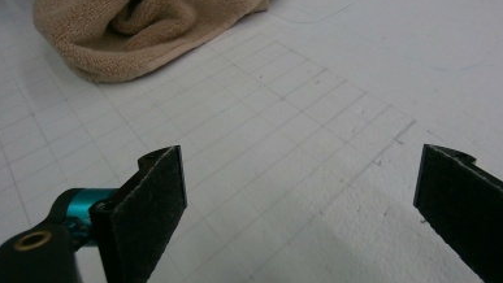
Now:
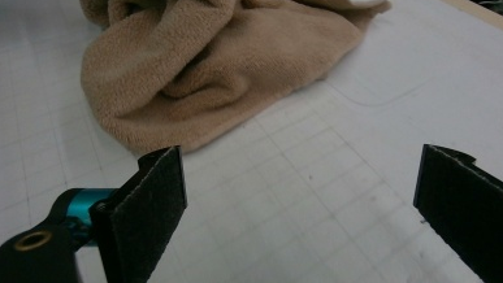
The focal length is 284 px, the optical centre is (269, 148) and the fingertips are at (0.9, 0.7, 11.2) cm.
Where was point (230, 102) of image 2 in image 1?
[181, 33]
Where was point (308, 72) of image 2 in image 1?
out of view
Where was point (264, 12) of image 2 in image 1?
out of view
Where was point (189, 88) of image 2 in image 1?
[140, 22]
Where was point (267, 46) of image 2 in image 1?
out of view
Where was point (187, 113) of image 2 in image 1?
[142, 45]
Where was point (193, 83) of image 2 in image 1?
[143, 16]
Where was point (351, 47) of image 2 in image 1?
out of view
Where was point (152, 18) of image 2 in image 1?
out of view
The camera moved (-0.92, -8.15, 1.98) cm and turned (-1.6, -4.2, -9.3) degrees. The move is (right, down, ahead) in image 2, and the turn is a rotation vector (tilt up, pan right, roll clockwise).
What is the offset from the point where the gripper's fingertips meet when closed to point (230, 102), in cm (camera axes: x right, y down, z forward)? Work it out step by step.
Match in image 1: (181, 33)
Lens distortion: small
With the camera's turn undone = (181, 33) rotated by (1.6, 4.2, 9.3) degrees = (222, 15)
Disparity in y = 15 − 102 = -87 px
Pixels from centre = 15 − 148 = -133 px
Depth = (focal length × move down − pixels from centre × move ahead) / disparity = (284 × (-8.15) − (-133) × 1.98) / (-87) = (-2314.6 − (-263.34)) / (-87) = -2051.26 / (-87) = 23.6 cm
Right of the camera = (x − centre x) × depth / focal length = (230 − 269) × 23.6 / 284 = -3.2 cm
Down from the camera = (y − centre y) × depth / focal length = (102 − 148) × 23.6 / 284 = -3.8 cm
From the fingertips = (right, down, depth) − fingertips = (-3.2, -3.8, 23.6) − (0.9, 0.7, 11.2) = (-4.1, -4.5, 12.4) cm
Between the fingers? no
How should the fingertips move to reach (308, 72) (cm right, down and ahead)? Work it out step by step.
Match in image 1: out of view, so can't triangulate
Depth by eye ≈ 23.6 cm
Right of the camera = (x − centre x) × depth / focal length = (308 − 269) × 23.6 / 284 = 3.2 cm
Down from the camera = (y − centre y) × depth / focal length = (72 − 148) × 23.6 / 284 = -6.3 cm
From the fingertips = (right, down, depth) − fingertips = (3.2, -6.3, 23.6) − (0.9, 0.7, 11.2) = (2.3, -7.0, 12.4) cm
Between the fingers? no
